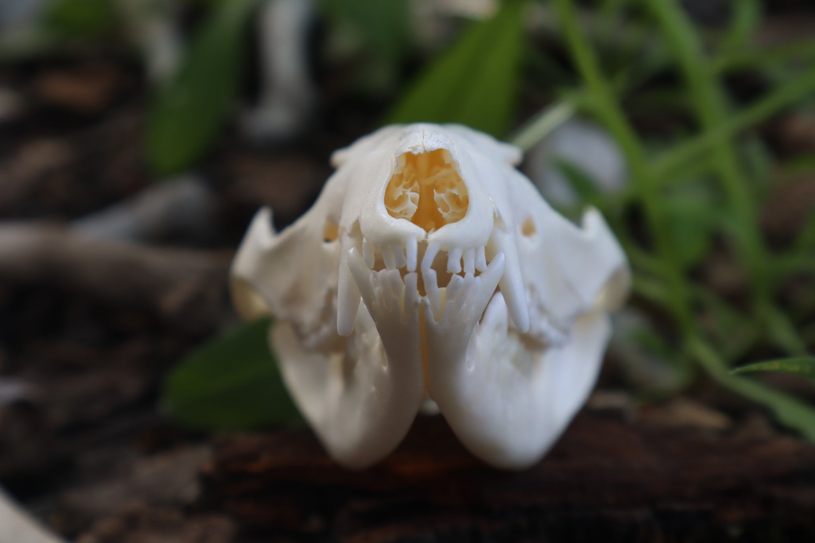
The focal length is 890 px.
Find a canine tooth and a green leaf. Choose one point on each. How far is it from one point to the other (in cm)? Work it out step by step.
Canine tooth: at (512, 281), depth ≈ 11.1 cm
Green leaf: at (230, 383), depth ≈ 18.1 cm
Offset in the image plane ≈ 5.4 cm
Depth offset = 18.1 - 11.1 = 7.0 cm
Total distance = sqrt(offset in the image plane^2 + depth offset^2) = sqrt(5.4^2 + 7.0^2) = 8.8 cm
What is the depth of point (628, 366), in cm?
22.1
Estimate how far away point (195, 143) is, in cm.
27.1
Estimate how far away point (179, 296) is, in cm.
21.7
